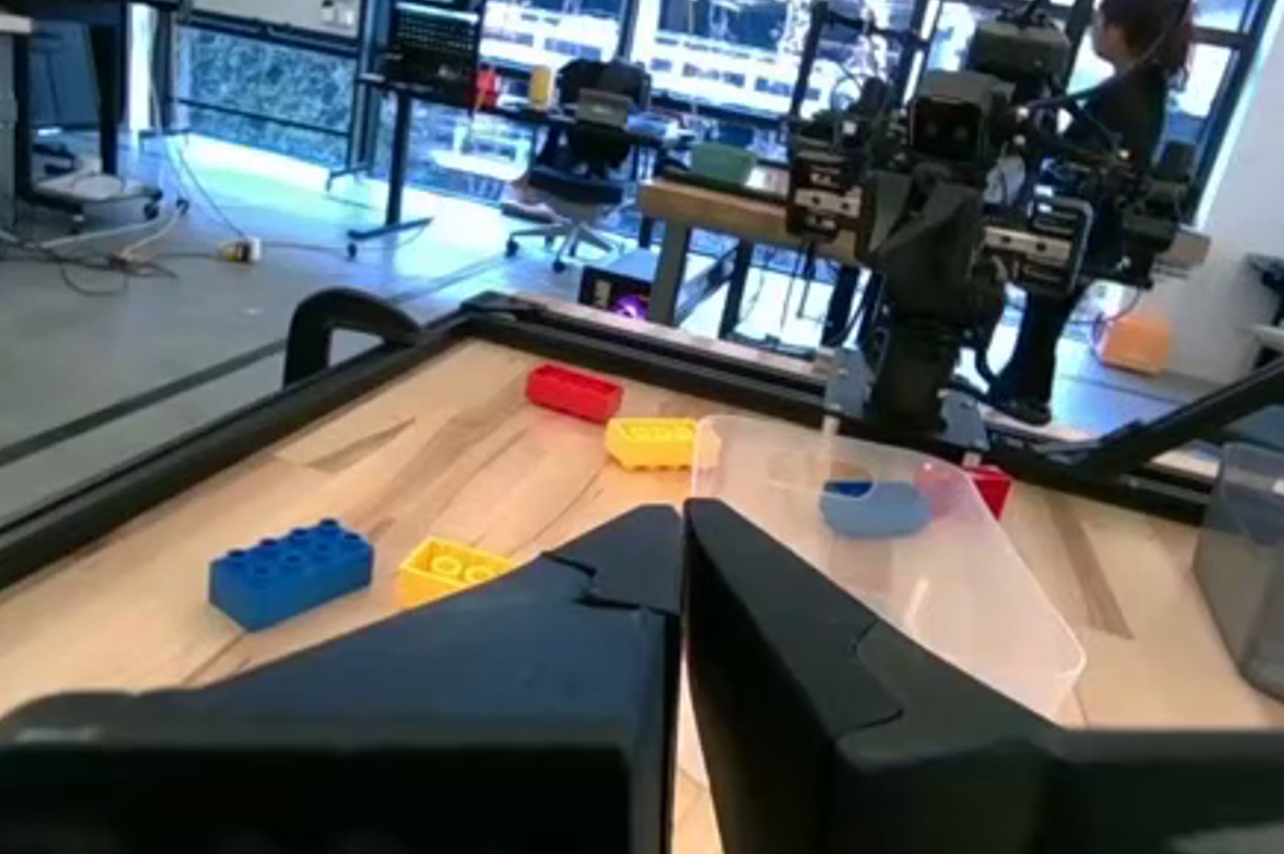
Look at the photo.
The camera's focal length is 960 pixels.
Would you mind estimating how wide the blue block @ (301, 569) is?
35 mm.
Say which is more distant from the camera: the yellow block @ (649, 443) or the blue block @ (301, 569).
The yellow block.
Tell me how long the blue block @ (301, 569) is, end to end.
69 mm.
Tell me how far it is between the blue block @ (301, 569) and the yellow block @ (649, 443).
273 mm.
